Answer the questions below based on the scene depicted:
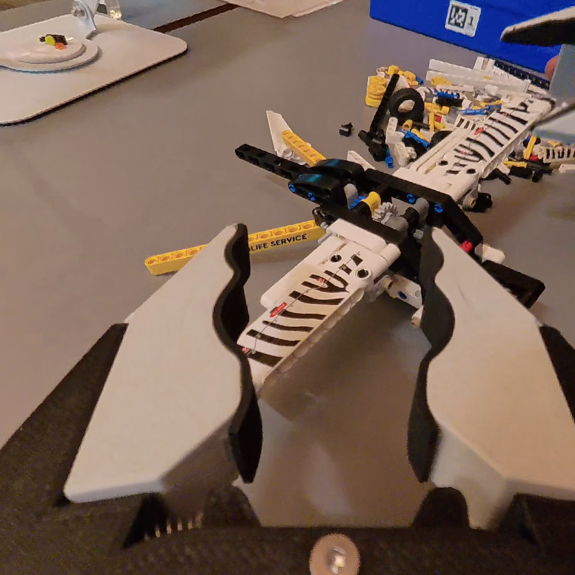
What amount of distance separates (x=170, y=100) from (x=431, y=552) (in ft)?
1.335

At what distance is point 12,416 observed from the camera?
197 mm

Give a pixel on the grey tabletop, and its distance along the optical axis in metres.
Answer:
(1, 215), 0.283 metres

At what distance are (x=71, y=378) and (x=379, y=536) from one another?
62 mm

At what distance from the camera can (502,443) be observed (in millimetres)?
65

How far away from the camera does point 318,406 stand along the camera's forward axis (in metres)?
0.194

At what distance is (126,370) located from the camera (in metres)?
0.086

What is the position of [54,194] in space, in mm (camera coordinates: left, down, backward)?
(148, -62, -298)

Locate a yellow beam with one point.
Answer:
(183,259)

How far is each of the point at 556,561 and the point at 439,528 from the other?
14 millimetres

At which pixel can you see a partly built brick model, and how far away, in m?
(384,204), 0.205 m

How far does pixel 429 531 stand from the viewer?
0.052m

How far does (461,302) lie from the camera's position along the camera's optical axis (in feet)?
0.310

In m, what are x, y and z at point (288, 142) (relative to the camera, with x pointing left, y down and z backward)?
(-0.003, -0.104, -0.302)

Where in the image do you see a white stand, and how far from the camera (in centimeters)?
[17,73], 40.7 centimeters

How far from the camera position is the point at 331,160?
0.226m

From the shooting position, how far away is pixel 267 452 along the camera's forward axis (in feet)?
0.598

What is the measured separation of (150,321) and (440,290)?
0.066 m
